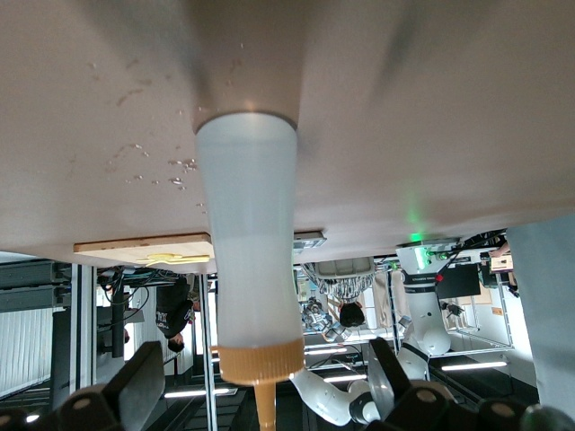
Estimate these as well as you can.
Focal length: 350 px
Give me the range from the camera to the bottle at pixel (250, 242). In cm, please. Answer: Roughly 21.1 cm
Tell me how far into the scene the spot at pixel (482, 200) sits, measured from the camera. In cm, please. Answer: Roughly 59.8 cm
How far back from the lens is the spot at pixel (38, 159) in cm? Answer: Roughly 25.5 cm
